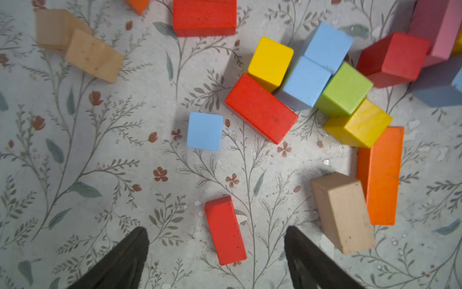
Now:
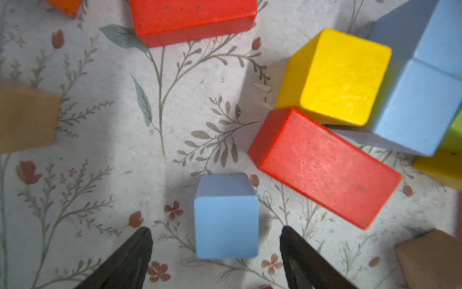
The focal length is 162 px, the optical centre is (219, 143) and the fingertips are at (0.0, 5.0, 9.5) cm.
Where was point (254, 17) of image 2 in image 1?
[235, 28]
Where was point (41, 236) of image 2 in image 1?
[94, 139]
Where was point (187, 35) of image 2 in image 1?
[199, 32]
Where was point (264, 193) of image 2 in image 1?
[232, 132]
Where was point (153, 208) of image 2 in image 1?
[165, 131]
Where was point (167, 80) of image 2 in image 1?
[185, 56]
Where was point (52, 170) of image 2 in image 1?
[109, 98]
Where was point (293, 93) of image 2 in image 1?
[247, 67]
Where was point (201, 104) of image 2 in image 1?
[202, 72]
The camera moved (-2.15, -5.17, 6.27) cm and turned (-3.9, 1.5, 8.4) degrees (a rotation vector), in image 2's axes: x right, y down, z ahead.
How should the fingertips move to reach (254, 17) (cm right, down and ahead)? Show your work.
Match in image 1: (235, 28)
Lens distortion: small
With the camera's turn undone = (235, 28) rotated by (3.9, -1.5, -8.4) degrees = (213, 10)
Shift in x = 213 - 254 = -41 px
Pixels from centre = 213 - 219 = -6 px
Depth = (focal length * move right - pixels from centre * move ahead) / shift = (162 * (-2.15) - (-6) * 6.27) / (-41) = (-348.3 - (-37.62)) / (-41) = -310.68 / (-41) = 7.6 cm
Right of the camera: about 1.7 cm
Down from the camera: about -5.5 cm
Offset = (right, down, depth) - fingertips = (1.7, -5.5, 7.6) - (0.0, 5.0, 9.5) = (1.7, -10.5, -1.9) cm
Between the fingers? no
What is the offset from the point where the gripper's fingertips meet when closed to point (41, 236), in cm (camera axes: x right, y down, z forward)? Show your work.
Match in image 1: (94, 139)
Lens distortion: small
With the camera's turn undone = (94, 139) rotated by (3.9, -1.5, -8.4) degrees = (87, 147)
Shift in y = 147 - 236 = -89 px
Pixels from centre = 147 - 143 = 4 px
Depth = (focal length * move down - pixels from centre * move ahead) / shift = (162 * (-5.17) - 4 * 6.27) / (-89) = (-837.54 - 25.08) / (-89) = -862.62 / (-89) = 9.7 cm
Right of the camera: about -10.7 cm
Down from the camera: about 5.3 cm
Offset = (right, down, depth) - fingertips = (-10.7, 5.3, 9.7) - (0.0, 5.0, 9.5) = (-10.7, 0.3, 0.2) cm
Between the fingers? no
